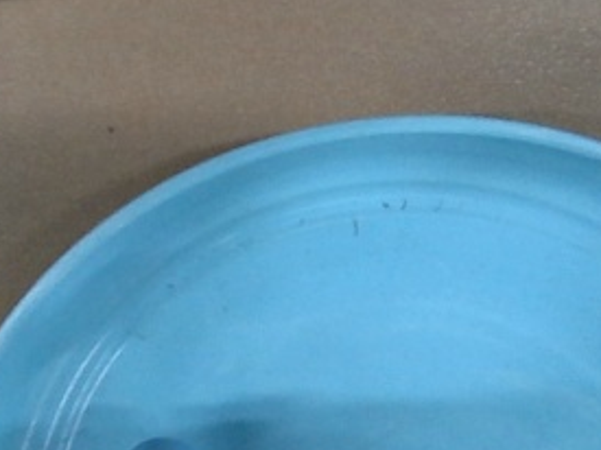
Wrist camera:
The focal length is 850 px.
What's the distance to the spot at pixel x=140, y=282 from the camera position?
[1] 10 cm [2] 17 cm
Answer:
[2] 17 cm
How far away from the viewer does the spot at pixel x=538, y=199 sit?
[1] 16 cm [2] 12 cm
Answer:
[1] 16 cm
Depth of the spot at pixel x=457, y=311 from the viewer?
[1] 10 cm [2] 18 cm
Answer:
[2] 18 cm
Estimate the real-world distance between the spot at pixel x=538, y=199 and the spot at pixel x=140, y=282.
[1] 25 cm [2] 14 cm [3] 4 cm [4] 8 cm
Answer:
[4] 8 cm
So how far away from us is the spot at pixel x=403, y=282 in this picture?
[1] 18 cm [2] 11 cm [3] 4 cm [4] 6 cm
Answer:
[1] 18 cm
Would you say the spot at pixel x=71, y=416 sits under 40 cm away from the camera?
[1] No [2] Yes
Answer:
[2] Yes
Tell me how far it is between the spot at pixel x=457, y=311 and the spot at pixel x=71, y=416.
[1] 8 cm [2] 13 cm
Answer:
[1] 8 cm
